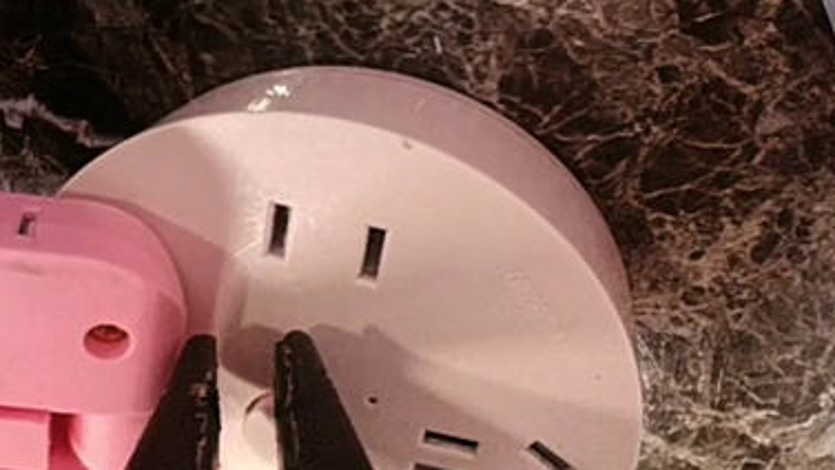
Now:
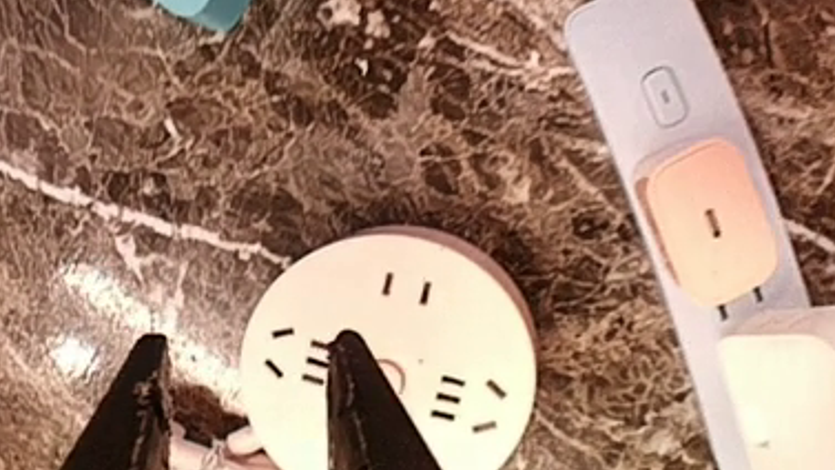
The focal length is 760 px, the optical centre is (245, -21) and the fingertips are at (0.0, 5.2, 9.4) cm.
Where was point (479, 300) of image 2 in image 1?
[494, 253]
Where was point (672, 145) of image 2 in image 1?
out of view
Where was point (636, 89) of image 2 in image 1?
out of view
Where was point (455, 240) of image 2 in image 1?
[421, 96]
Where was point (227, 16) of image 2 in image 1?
out of view
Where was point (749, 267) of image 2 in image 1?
out of view
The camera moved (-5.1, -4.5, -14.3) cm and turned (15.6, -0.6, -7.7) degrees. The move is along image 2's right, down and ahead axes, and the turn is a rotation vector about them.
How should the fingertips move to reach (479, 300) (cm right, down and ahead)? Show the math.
In image 1: (494, 253)
Lens distortion: too large to triangulate
Estimated depth ≈ 21.7 cm
Right of the camera ≈ 7.4 cm
Down from the camera ≈ 10.1 cm
Offset = (right, down, depth) − fingertips = (7.4, 10.1, 21.7) − (0.0, 5.2, 9.4) = (7.4, 4.9, 12.3) cm
Between the fingers? no
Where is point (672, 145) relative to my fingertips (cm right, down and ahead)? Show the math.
In image 1: out of view, so can't triangulate
Estimated depth ≈ 20.6 cm
Right of the camera ≈ 13.2 cm
Down from the camera ≈ 5.1 cm
Offset = (right, down, depth) − fingertips = (13.2, 5.1, 20.6) − (0.0, 5.2, 9.4) = (13.2, -0.1, 11.2) cm
Between the fingers? no
